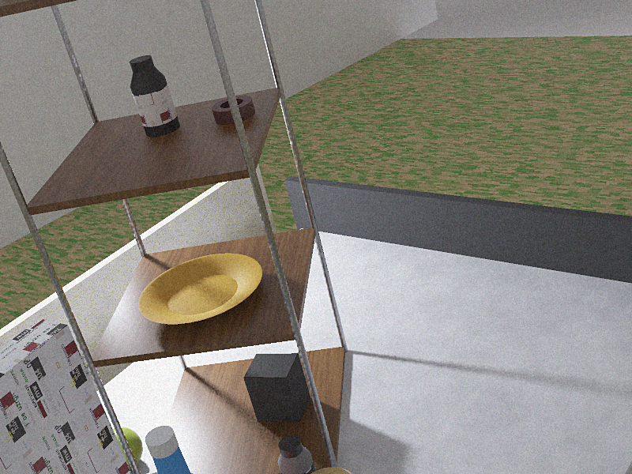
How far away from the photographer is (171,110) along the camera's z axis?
1.135m

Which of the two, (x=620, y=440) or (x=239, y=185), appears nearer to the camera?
(x=620, y=440)

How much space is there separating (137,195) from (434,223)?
2.508 ft

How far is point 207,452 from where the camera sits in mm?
1264

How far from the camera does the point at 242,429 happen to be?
4.241 ft

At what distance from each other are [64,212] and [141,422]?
3.190 metres

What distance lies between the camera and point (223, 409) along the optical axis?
1.346 m

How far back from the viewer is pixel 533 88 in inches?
176.95

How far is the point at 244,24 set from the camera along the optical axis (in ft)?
16.138

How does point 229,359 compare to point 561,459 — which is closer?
point 561,459

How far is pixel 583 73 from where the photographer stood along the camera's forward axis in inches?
177.82

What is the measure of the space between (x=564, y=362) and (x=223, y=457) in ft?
1.740

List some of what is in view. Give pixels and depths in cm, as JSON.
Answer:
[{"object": "box", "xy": [277, 387], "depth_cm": 125.2}]

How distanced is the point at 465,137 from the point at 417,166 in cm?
34.7

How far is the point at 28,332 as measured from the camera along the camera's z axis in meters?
1.093

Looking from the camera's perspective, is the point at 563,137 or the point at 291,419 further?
the point at 563,137

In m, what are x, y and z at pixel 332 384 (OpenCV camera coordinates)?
(0.026, 0.233, 1.341)

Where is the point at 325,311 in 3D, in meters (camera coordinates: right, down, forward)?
(0.018, 0.137, 1.550)
